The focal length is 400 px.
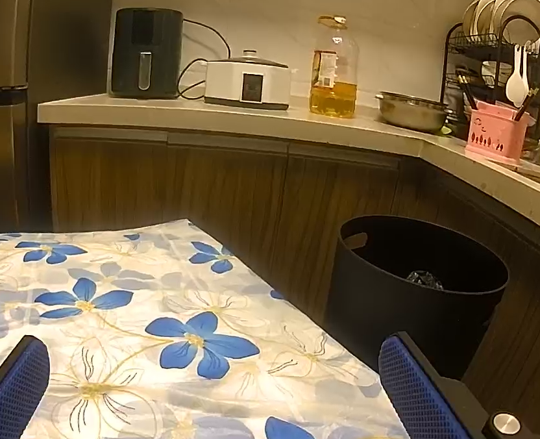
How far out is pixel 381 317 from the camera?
1.311ft

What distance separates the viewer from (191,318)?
391mm

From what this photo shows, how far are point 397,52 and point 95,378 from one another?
5.095 feet

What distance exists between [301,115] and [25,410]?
106.8 cm

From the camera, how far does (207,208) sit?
3.315ft

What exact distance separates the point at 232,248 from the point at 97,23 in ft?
2.999

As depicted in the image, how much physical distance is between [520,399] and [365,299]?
0.385 m

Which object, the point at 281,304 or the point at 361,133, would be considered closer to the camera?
the point at 281,304

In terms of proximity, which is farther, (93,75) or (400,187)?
(93,75)

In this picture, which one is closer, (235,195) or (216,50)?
(235,195)

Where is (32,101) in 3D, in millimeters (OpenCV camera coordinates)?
(-581, -302, 844)

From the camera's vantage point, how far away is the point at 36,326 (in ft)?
1.038

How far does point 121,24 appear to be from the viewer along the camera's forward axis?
111.6cm

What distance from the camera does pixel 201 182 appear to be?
0.988 meters

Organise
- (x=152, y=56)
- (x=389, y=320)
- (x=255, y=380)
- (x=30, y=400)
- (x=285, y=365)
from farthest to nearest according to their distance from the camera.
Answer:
(x=152, y=56)
(x=389, y=320)
(x=285, y=365)
(x=255, y=380)
(x=30, y=400)

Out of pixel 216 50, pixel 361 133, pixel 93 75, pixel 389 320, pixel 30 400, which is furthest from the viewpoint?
pixel 216 50

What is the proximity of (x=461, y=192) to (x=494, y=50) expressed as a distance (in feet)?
2.351

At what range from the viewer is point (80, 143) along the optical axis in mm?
927

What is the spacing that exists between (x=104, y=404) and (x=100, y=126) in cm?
81.2

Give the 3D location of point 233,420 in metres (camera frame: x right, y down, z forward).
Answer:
(-0.024, 0.149, 0.272)

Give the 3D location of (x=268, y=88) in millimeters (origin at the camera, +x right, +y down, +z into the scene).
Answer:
(2, -389, 1155)

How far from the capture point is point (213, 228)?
1028mm

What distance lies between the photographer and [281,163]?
3.241ft
